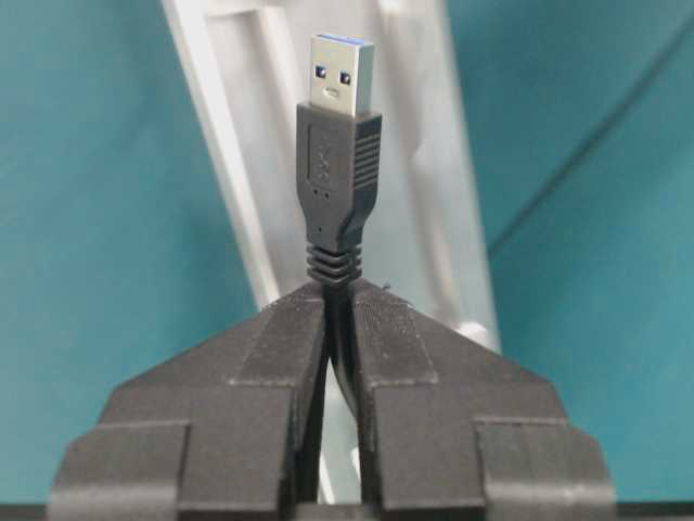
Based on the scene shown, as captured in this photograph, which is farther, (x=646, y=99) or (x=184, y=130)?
(x=646, y=99)

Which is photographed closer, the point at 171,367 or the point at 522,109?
the point at 171,367

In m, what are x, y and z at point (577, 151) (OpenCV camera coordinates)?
(0.073, -0.037, 0.219)

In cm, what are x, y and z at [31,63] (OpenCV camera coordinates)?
(-7.2, -4.8, 16.3)

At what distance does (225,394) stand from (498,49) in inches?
6.05

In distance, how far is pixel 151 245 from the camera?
0.186m

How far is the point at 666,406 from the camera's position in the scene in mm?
266

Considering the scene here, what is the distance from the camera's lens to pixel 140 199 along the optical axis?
0.181m

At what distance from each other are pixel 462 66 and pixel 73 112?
10.4 cm

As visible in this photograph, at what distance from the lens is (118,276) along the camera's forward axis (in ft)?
0.608

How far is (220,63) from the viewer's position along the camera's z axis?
0.169 meters

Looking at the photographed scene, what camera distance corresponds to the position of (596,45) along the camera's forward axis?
211 millimetres

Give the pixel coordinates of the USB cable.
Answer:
(338, 195)

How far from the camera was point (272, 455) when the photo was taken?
0.072 metres

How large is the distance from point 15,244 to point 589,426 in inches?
7.84

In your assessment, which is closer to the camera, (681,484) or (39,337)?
(39,337)

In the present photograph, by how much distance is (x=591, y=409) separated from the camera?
0.254 meters

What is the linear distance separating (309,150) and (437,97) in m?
0.059
